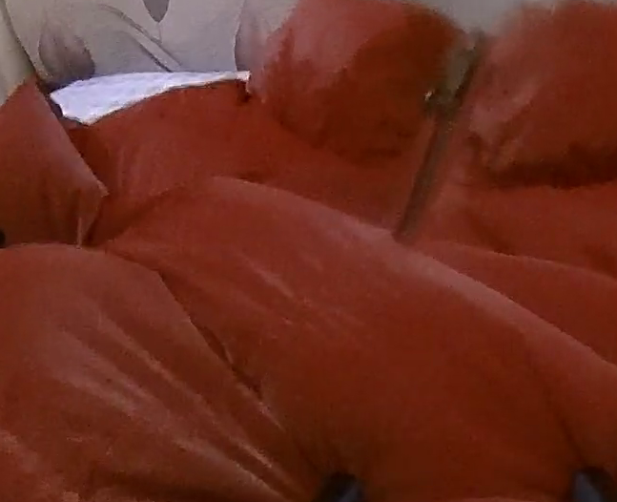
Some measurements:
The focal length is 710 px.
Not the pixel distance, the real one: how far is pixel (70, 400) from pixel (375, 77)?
18.8cm
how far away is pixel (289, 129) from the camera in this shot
30.5cm
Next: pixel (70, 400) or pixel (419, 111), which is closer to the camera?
pixel (70, 400)
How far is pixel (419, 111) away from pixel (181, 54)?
38.0cm
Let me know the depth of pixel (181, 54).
59.5cm
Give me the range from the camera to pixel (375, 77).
27.7cm
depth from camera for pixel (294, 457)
12.9cm
